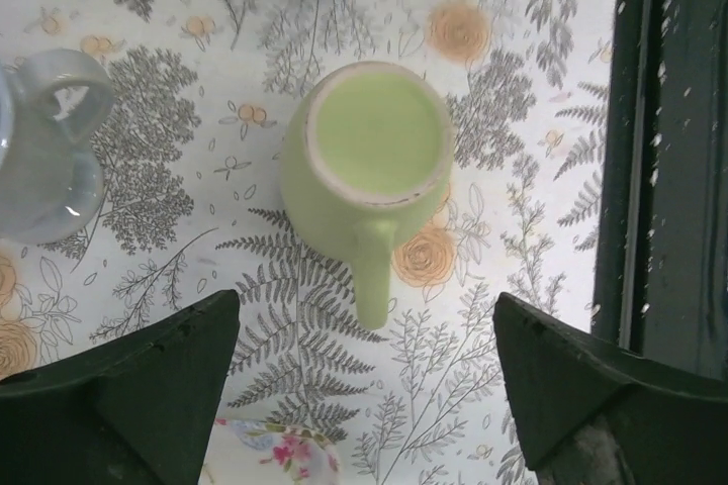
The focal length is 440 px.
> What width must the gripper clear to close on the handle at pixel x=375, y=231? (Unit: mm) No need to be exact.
16 mm.
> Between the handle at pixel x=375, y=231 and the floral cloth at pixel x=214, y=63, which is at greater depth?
The floral cloth.
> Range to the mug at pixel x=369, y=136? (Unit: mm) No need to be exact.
161 mm.
